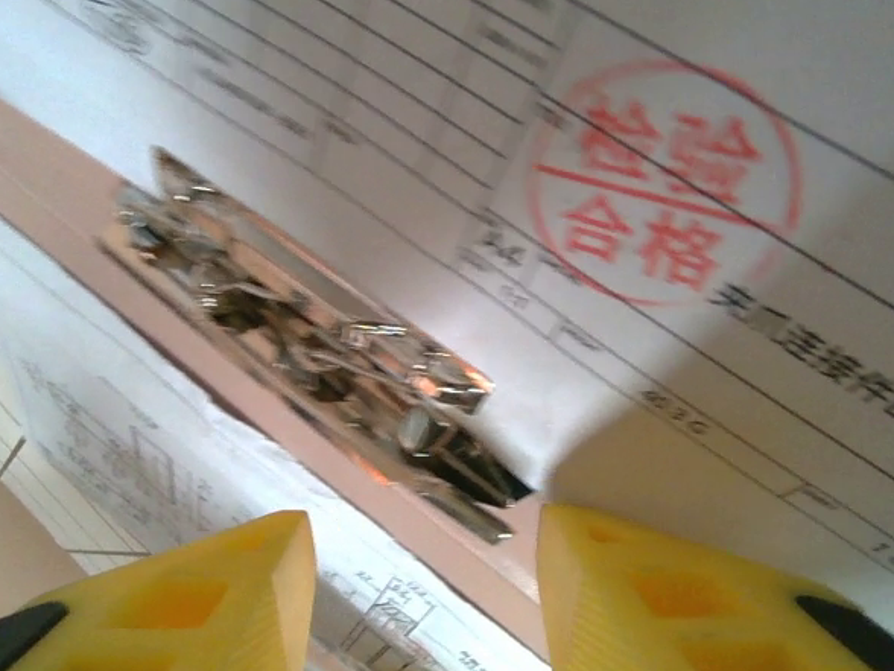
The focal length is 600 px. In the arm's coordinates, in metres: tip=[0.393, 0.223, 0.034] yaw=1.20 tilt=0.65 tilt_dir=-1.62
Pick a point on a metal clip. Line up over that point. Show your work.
Metal clip: at (351, 381)
Going straight down, the gripper lands at: (475, 473)
Gap right in the picture ~ -0.027 m
Gap up in the picture ~ 0.008 m
Picture right, in the arm's axes = (cos(yaw), sin(yaw)) = (cos(1.20), sin(1.20)) = (0.362, 0.932)
Picture up, in the arm's axes = (-sin(yaw), cos(yaw)) = (-0.932, 0.362)
Move = gap right * picture right + gap up * picture up = -0.027 * (0.362, 0.932) + 0.008 * (-0.932, 0.362) = (-0.017, -0.022) m
Target = tip + move = (0.393, 0.223) + (-0.017, -0.022) = (0.376, 0.201) m
Distance to move = sqrt((-0.017)**2 + (-0.022)**2) = 0.028 m
Lined up to begin with (within 0.02 m)? 0.028 >= 0.02, so no
